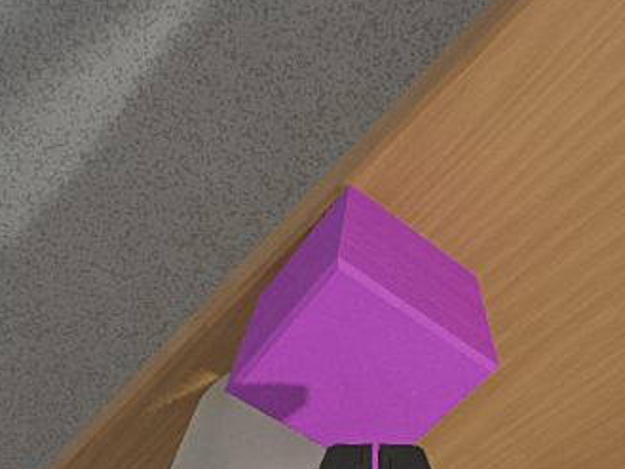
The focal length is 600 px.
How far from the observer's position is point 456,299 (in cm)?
13.9

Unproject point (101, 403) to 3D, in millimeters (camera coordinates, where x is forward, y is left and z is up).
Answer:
(1157, 388, -317)

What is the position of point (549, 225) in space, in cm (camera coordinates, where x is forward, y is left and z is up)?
(15.3, -6.3, 0.3)

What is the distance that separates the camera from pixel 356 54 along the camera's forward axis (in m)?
0.83

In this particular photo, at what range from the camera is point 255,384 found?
132mm

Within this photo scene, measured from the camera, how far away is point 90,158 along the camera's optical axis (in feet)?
3.11

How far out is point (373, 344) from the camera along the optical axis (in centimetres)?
12.4

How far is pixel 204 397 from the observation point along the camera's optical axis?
0.616ft

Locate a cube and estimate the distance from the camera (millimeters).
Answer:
[363, 333], 123 millimeters

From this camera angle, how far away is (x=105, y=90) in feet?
2.96

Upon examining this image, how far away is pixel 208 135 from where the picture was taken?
2.987ft
